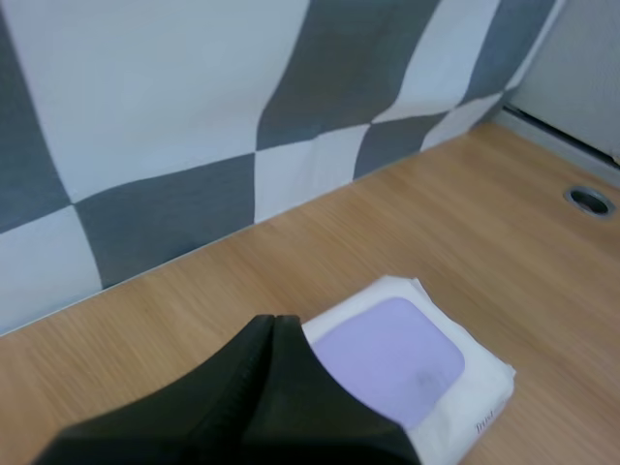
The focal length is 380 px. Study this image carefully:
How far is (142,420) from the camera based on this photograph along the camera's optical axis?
0.058 metres

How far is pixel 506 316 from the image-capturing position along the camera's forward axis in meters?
0.375

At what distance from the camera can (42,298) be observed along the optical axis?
28.0 centimetres

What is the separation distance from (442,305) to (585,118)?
48.8 cm

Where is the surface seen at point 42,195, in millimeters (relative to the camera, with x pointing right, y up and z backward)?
(-176, 24, -239)

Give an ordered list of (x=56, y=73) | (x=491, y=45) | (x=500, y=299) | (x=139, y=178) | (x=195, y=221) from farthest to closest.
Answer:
(x=491, y=45) > (x=500, y=299) > (x=195, y=221) > (x=139, y=178) > (x=56, y=73)

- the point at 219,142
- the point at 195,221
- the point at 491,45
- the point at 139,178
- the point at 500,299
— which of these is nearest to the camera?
the point at 139,178

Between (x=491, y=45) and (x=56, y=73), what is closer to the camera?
(x=56, y=73)

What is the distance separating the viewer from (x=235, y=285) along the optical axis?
345mm

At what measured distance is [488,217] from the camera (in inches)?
19.28

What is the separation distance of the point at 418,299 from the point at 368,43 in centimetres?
20.9

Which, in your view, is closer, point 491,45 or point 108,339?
point 108,339

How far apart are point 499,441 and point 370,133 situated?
329 millimetres

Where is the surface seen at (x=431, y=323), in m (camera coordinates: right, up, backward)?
(0.079, -0.063, -0.258)

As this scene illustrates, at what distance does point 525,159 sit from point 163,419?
0.699 m

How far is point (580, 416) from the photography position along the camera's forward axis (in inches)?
12.23

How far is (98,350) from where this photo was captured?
28.1cm

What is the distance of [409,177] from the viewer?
523 mm

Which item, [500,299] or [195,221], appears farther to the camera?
[500,299]

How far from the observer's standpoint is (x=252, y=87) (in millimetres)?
280

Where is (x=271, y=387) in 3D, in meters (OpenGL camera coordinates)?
(-0.009, -0.032, -0.077)

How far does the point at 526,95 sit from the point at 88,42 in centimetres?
69.9

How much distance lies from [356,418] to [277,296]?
286mm
